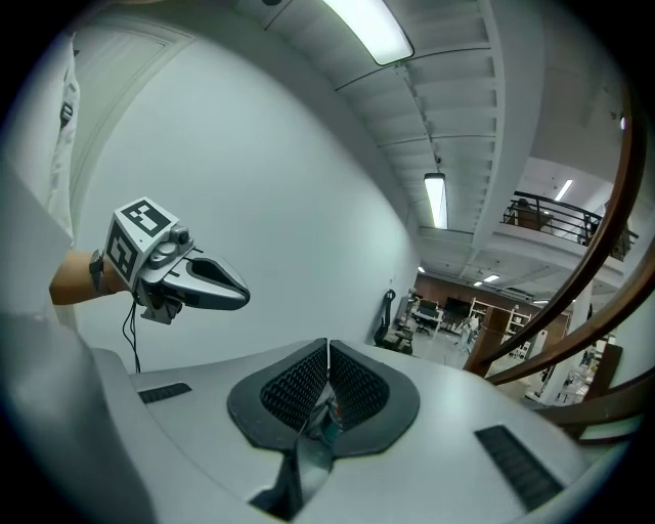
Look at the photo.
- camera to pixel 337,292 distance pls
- 1373 mm
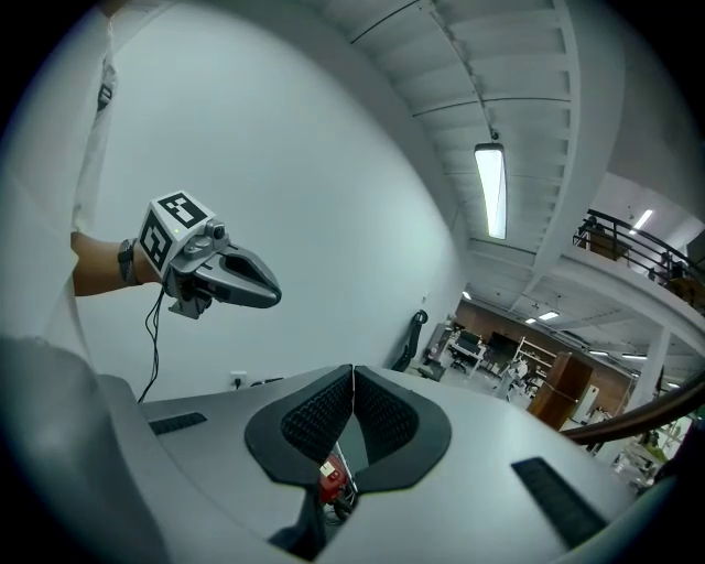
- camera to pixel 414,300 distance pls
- 1743 mm
